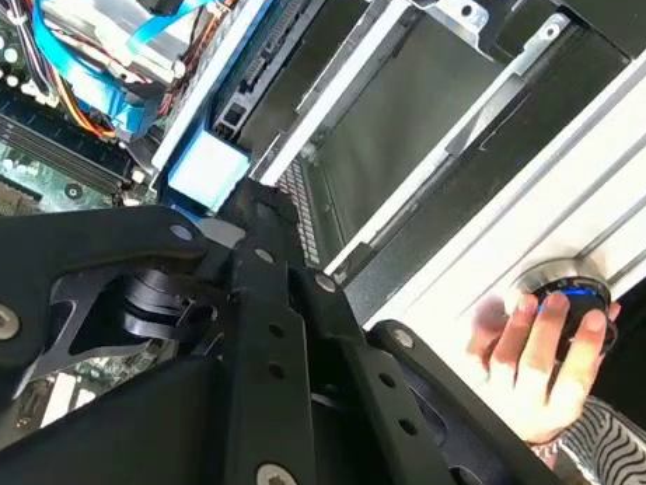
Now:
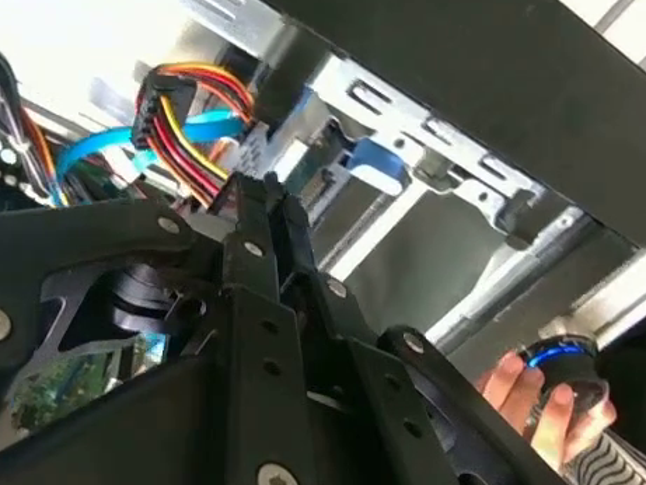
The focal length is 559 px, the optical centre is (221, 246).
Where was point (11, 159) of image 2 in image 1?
[14, 57]
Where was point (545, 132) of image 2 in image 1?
out of view
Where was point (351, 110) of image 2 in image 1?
out of view
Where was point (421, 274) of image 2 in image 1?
[414, 152]
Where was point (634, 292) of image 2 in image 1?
out of view
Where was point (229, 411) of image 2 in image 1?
on the gripper
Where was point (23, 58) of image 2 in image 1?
out of view
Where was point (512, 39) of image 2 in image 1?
out of view
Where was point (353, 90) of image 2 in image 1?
out of view
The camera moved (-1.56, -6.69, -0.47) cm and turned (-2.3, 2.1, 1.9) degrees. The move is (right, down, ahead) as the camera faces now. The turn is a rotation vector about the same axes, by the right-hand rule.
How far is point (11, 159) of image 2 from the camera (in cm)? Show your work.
Match in image 1: (14, 57)
Lens distortion: small
Without the rotation = (14, 57) rotated by (2.3, -2.1, -1.9) degrees = (-20, 36)
Disparity in y = 36 − 159 = -123 px
Pixels from centre = 36 − 246 = -210 px
Depth = (focal length × move down − pixels from centre × move ahead) ÷ disparity = (559 × (-6.69) − (-210) × (-0.47)) ÷ (-123) = (-3739.71 − 98.7) ÷ (-123) = -3838.41 ÷ (-123) = 31.2 cm
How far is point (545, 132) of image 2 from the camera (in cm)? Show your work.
Match in image 1: out of view, so can't triangulate
Depth by eye ≈ 14.6 cm
